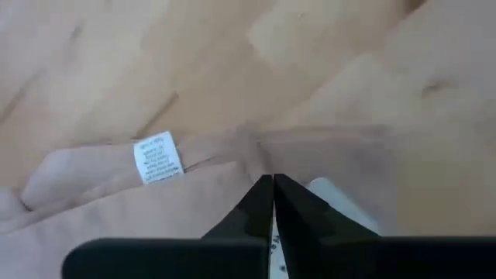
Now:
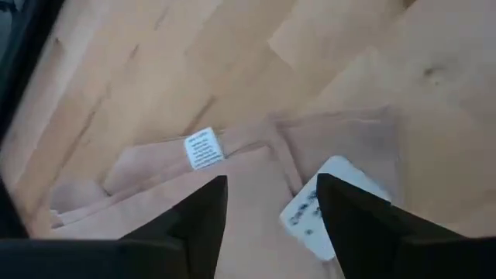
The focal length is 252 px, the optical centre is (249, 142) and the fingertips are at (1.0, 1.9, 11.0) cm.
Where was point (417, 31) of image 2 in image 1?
[419, 41]
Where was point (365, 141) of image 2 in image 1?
[354, 162]
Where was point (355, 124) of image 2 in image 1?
[343, 142]
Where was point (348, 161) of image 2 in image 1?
[334, 185]
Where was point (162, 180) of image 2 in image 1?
[100, 195]
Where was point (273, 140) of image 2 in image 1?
[245, 154]
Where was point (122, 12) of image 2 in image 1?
out of view
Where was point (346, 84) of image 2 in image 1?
[337, 94]
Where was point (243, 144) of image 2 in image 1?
[208, 156]
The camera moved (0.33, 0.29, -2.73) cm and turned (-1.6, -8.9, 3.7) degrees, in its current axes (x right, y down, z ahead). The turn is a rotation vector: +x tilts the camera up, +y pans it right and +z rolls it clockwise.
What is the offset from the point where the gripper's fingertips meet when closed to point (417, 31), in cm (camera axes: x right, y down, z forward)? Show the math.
In image 1: (419, 41)
Lens distortion: small
Corrected for the turn = (419, 41) rotated by (1.6, 8.9, -3.7) degrees = (478, 5)
Disparity in x = 478 − 417 = 61 px
Pixels from centre = 478 − 249 = 229 px
Depth = (focal length × move right − pixels from centre × move ahead) ÷ disparity = (252 × 0.33 − 229 × (-2.73)) ÷ 61 = (83.16 − (-625.17)) ÷ 61 = 708.33 ÷ 61 = 11.6 cm
Right of the camera = (x − centre x) × depth ÷ focal length = (417 − 249) × 11.6 ÷ 252 = 7.7 cm
Down from the camera = (y − centre y) × depth ÷ focal length = (31 − 142) × 11.6 ÷ 252 = -5.1 cm
From the fingertips = (right, down, depth) − fingertips = (7.7, -5.1, 11.6) − (1.0, 1.9, 11.0) = (6.7, -7.0, 0.6) cm
Between the fingers? no
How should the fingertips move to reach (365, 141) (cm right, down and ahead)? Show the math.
In image 1: (354, 162)
Lens distortion: small
Corrected for the turn = (354, 162) rotated by (1.6, 8.9, -3.7) degrees = (404, 148)
Disparity in x = 404 − 365 = 39 px
Pixels from centre = 404 − 249 = 155 px
Depth = (focal length × move right − pixels from centre × move ahead) ÷ disparity = (252 × 0.33 − 155 × (-2.73)) ÷ 39 = (83.16 − (-423.15)) ÷ 39 = 506.31 ÷ 39 = 13.0 cm
Right of the camera = (x − centre x) × depth ÷ focal length = (365 − 249) × 13.0 ÷ 252 = 6.0 cm
Down from the camera = (y − centre y) × depth ÷ focal length = (141 − 142) × 13.0 ÷ 252 = -0.1 cm
From the fingertips = (right, down, depth) − fingertips = (6.0, -0.1, 13.0) − (1.0, 1.9, 11.0) = (5.0, -2.0, 2.0) cm
Between the fingers? no
